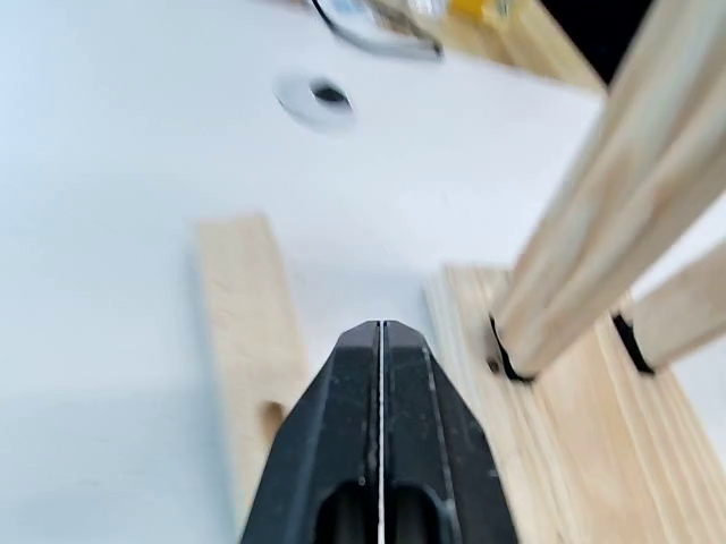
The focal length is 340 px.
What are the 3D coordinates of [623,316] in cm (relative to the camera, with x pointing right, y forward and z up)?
(14.8, 20.6, -1.0)

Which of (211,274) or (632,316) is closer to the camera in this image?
(211,274)

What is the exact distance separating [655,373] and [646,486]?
6.7 cm

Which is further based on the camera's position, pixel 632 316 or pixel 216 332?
pixel 632 316

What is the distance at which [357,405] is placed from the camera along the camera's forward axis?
63 millimetres

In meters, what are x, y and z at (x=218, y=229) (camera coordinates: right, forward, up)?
(-0.078, 0.170, 0.035)

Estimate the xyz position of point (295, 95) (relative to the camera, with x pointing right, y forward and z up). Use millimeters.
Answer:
(-59, 253, 150)

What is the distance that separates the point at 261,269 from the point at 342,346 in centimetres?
10.4

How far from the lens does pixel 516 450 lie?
14.9cm

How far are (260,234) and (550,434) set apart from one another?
16.9 cm

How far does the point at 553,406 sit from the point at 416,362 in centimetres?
12.6

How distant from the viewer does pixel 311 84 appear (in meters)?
0.265

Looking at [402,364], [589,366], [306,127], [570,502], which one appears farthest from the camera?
[306,127]

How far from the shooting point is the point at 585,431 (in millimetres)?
164

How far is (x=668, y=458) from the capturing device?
0.173 meters

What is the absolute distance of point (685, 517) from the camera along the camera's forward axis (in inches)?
6.29

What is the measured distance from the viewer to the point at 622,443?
0.552 feet

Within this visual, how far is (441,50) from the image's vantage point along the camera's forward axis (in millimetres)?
367

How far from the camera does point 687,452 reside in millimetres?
179

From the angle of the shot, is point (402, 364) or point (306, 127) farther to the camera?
point (306, 127)

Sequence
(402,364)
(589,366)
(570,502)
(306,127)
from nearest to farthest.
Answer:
(402,364) < (570,502) < (589,366) < (306,127)

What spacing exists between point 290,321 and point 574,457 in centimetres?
14.2

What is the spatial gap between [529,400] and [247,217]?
167 millimetres
